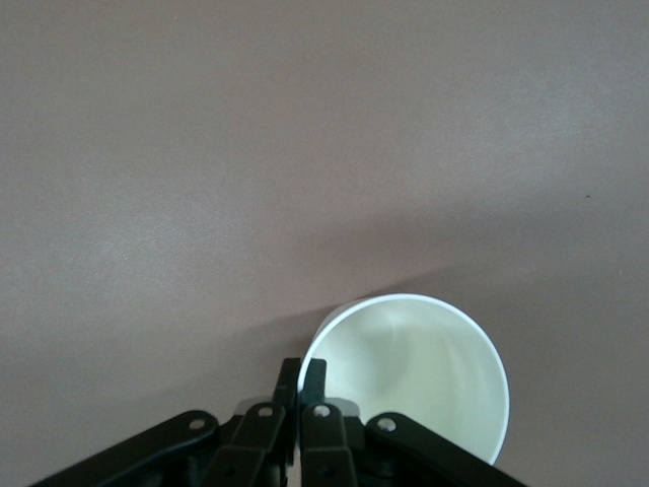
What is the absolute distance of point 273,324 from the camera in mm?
224

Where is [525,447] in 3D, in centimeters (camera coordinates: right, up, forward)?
(11.8, -11.9, 23.2)

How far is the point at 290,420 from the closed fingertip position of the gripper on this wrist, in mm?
36

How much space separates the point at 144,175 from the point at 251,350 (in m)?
0.116

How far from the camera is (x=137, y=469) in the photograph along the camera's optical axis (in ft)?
0.309

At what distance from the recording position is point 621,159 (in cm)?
23.1

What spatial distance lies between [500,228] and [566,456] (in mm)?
142

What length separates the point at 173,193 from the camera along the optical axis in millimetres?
220

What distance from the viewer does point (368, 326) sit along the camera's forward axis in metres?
0.217

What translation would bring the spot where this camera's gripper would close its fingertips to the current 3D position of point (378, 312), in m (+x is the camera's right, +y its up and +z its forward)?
(0.038, 0.027, 0.051)

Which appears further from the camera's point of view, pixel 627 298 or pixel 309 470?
pixel 627 298

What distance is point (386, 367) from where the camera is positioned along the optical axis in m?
0.217

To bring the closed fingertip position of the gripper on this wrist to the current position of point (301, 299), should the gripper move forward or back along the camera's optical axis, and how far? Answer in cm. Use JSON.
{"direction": "forward", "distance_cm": 6.0}

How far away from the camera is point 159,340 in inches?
8.71

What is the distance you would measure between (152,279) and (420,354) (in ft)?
0.500

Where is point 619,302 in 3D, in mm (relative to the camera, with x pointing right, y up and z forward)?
(174, -33, 233)

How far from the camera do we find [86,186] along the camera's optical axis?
0.715ft

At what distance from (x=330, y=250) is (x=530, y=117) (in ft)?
0.463

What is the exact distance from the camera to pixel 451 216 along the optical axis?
0.746ft

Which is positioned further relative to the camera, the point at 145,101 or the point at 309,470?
the point at 145,101

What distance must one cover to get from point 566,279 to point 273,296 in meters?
0.173

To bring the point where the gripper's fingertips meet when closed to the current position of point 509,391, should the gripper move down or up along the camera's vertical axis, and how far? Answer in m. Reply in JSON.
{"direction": "down", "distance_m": 0.022}

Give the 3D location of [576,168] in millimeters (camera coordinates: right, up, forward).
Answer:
(147, 47, 230)

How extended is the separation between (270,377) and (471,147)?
176mm

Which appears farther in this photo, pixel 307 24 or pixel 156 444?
pixel 307 24
